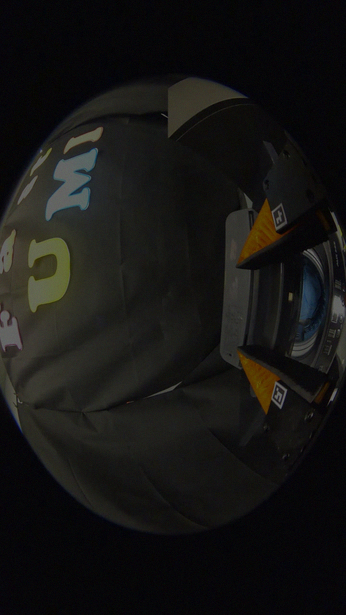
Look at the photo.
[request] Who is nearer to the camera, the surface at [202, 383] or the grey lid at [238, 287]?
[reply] The grey lid at [238, 287], I think.
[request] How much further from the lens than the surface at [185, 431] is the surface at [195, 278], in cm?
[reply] The surface at [195, 278] is 34.3 centimetres farther back.
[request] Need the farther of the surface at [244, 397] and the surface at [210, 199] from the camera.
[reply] The surface at [210, 199].
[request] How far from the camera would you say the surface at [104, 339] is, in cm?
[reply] It's about 57.1 centimetres away.
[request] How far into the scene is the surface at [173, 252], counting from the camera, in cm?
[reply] Depth: 73.2 centimetres.
